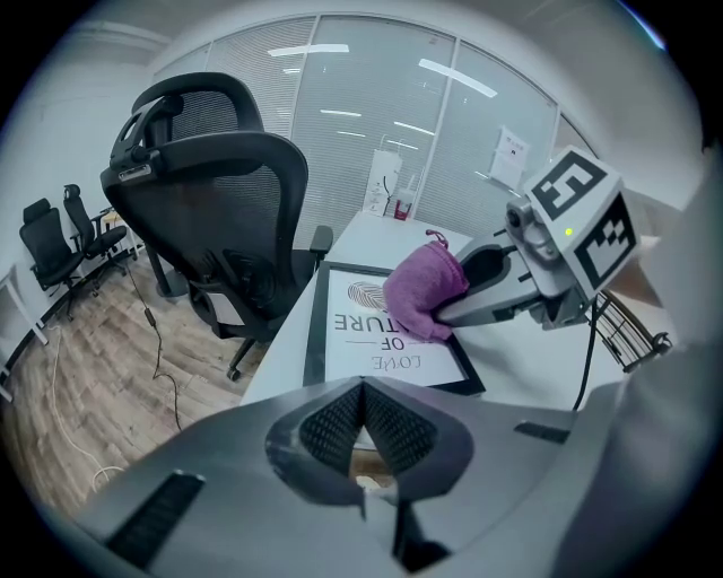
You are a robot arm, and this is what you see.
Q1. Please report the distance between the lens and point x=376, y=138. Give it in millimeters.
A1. Somewhere near 1015 mm.

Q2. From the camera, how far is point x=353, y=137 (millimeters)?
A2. Its depth is about 1021 mm.

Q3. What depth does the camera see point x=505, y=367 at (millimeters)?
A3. 162 mm, roughly.

